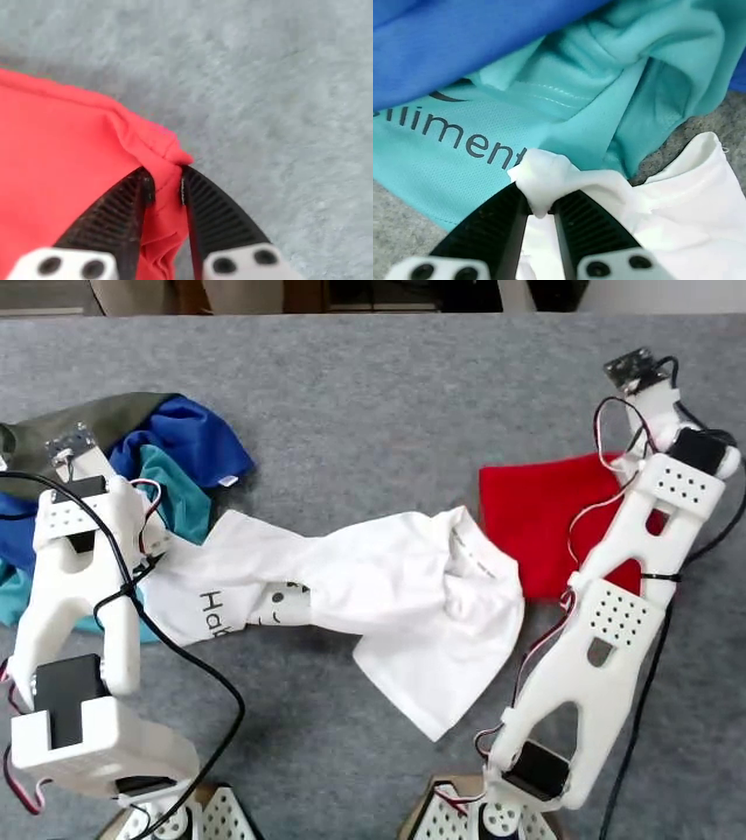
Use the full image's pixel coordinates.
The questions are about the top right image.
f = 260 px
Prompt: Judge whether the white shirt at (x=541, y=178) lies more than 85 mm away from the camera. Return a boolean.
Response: true

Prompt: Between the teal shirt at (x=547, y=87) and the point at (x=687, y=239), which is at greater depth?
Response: It's the point at (x=687, y=239).

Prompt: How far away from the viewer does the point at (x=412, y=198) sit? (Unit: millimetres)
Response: Around 146 mm.

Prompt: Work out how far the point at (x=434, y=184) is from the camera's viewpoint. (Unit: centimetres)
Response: Approximately 14.6 cm.

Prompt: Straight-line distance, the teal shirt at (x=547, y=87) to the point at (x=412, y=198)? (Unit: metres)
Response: 0.100 m

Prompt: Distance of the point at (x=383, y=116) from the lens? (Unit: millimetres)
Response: Estimated at 135 mm.

